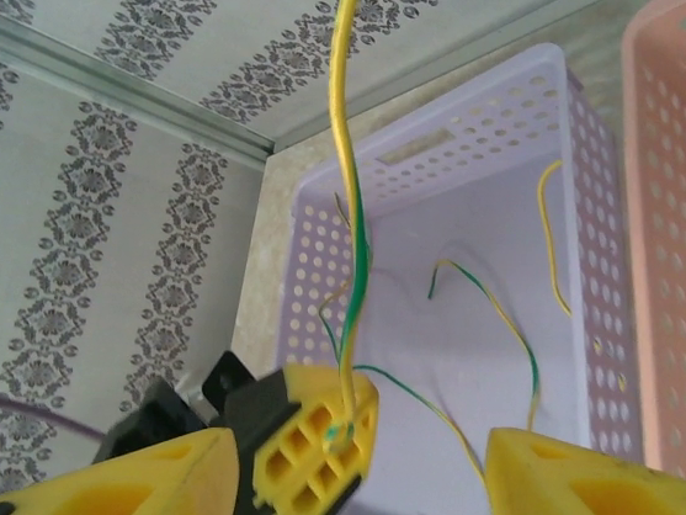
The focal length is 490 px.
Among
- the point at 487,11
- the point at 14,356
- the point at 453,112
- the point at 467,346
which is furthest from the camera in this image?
the point at 14,356

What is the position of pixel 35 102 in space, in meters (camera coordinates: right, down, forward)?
(-0.365, -0.183, 0.586)

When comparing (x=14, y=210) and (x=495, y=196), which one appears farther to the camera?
(x=14, y=210)

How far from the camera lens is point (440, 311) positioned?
0.375 metres

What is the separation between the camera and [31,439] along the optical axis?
1.826ft

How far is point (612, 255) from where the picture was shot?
249mm

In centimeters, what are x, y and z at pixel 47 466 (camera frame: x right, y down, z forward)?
(-34.4, 24.3, 56.3)

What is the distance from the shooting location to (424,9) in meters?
0.435

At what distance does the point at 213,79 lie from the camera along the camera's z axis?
0.608 meters

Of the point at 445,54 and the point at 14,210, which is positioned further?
the point at 14,210

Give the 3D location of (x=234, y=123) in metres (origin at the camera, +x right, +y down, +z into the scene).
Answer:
(-0.156, -0.193, 0.708)

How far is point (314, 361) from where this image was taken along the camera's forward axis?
0.414m

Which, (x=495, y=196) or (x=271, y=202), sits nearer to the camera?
(x=495, y=196)

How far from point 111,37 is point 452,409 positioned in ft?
1.762

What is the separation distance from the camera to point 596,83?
1.058 ft

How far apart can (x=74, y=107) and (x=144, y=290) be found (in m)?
0.243

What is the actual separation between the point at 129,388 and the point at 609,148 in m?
0.600

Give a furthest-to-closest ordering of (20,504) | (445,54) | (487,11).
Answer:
(445,54) > (487,11) > (20,504)

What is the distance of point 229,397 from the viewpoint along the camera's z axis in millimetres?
220

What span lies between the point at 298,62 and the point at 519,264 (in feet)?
1.158

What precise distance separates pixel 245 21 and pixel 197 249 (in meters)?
0.323

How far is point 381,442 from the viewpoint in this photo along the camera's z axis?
1.280 ft

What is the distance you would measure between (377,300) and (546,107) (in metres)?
0.213
